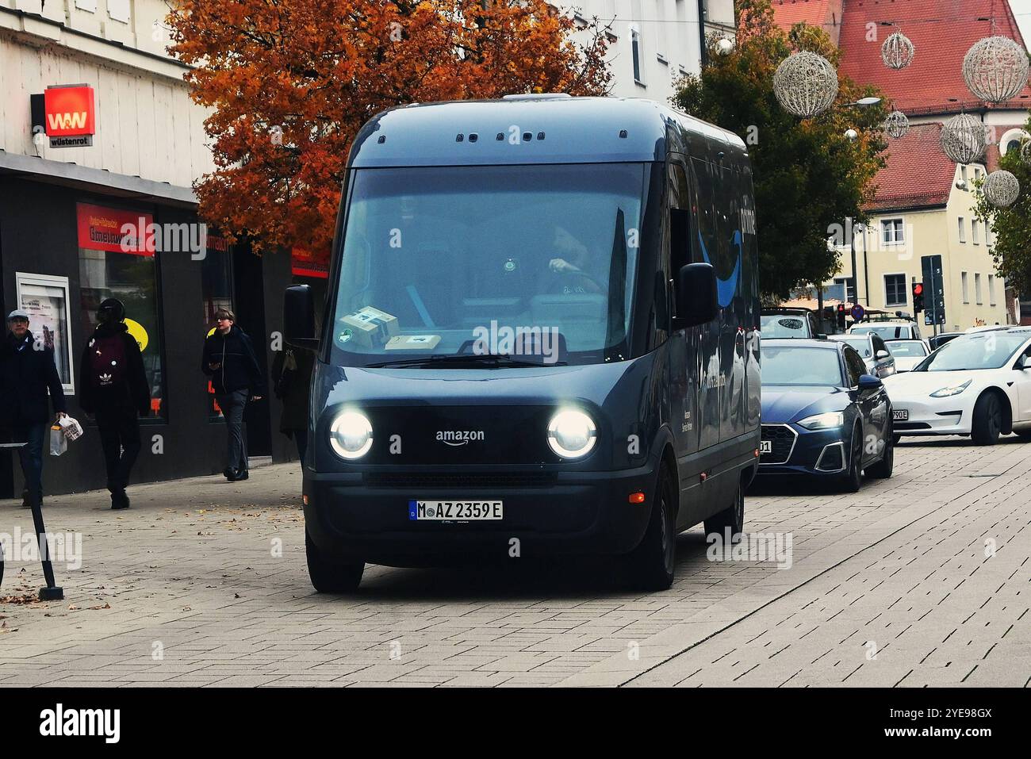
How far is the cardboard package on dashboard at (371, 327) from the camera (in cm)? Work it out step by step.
Edges: (338, 330), (398, 330)
True span ≈ 35.1 cm
Span in the image = 398 - 338 = 60 px
Focal length ≈ 1850 px
Depth = focal length × true span / span in the image = 1850 × 35.1 / 60 = 1082.2 cm
